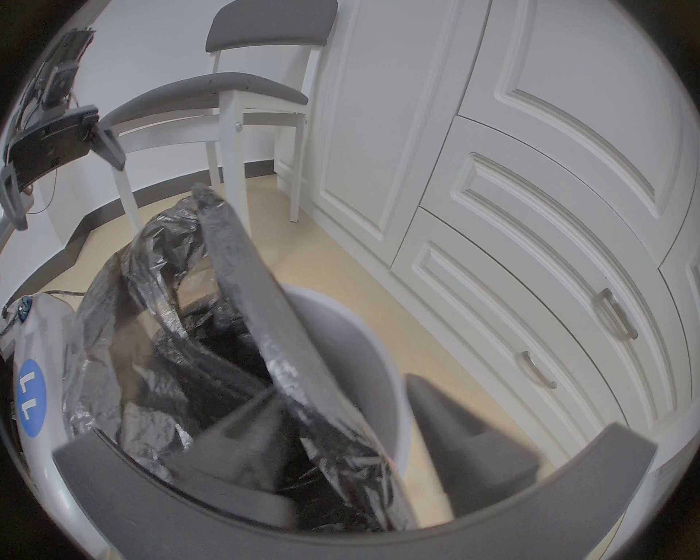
Query: what depth is the spot at pixel (413,179) at
Result: 34.0 cm
Query: camera-to-spot at pixel (331,163) minus camera-to-spot at pixel (473,127)?
Result: 28.9 cm
Query: Find the depth of the spot at pixel (423,289).
Result: 42.2 cm
